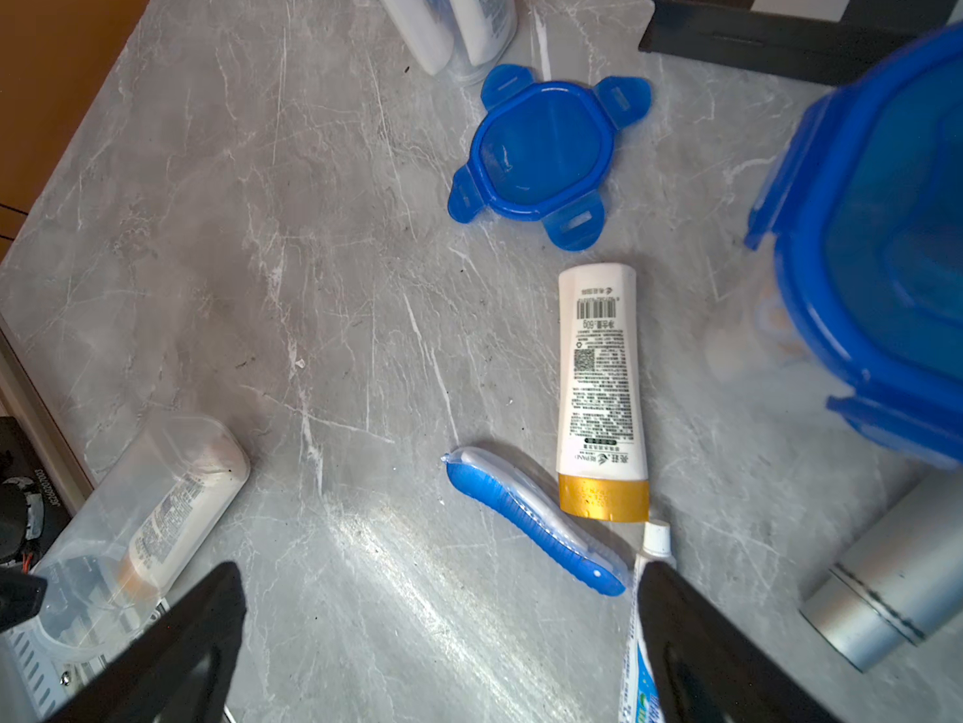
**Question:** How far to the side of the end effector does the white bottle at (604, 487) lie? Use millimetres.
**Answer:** 78 millimetres right.

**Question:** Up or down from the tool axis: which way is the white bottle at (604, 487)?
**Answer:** Down.

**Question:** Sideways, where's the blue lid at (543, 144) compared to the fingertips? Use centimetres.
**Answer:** 6.0 centimetres right.

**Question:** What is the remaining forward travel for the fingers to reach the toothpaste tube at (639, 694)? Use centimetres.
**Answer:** Approximately 5.2 centimetres.

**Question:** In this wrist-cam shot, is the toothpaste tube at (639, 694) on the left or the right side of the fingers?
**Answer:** Right.

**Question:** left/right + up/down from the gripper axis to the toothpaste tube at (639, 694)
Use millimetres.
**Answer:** 92 millimetres right, 144 millimetres down.

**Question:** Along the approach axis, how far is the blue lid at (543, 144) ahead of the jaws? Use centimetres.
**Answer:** Approximately 22.2 centimetres.

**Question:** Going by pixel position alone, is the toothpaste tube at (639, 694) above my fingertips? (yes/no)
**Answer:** No.

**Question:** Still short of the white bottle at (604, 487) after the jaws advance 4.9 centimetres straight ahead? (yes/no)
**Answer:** Yes.

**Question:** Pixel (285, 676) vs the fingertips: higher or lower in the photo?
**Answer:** Lower.

